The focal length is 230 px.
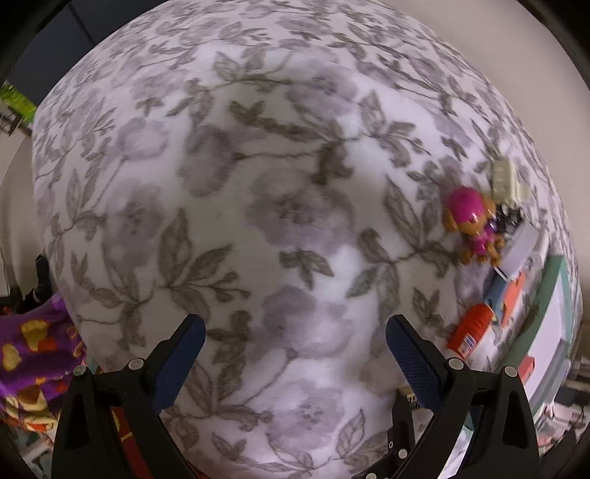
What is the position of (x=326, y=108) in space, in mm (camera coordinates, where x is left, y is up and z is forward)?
(-27, 122, 161)

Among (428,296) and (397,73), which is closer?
(428,296)

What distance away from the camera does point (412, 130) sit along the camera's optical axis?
16.7cm

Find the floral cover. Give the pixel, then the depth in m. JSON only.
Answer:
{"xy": [258, 184], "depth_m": 0.151}

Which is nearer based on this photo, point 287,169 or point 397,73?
point 287,169

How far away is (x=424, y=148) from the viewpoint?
0.167m

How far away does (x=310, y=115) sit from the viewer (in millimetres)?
160

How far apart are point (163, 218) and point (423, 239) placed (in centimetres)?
19.8

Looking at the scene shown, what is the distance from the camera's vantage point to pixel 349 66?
0.171 metres

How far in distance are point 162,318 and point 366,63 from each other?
0.310 metres

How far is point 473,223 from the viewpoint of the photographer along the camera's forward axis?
13.4 centimetres

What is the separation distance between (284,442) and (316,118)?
26.4cm

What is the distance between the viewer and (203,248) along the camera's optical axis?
0.475ft

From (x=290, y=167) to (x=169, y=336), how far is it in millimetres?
150

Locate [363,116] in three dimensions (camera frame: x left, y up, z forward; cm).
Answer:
(-5.9, 11.7, 16.3)

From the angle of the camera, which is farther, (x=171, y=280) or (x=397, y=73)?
(x=397, y=73)

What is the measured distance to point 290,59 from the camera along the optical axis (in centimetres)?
15.9

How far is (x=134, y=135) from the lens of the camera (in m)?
0.147
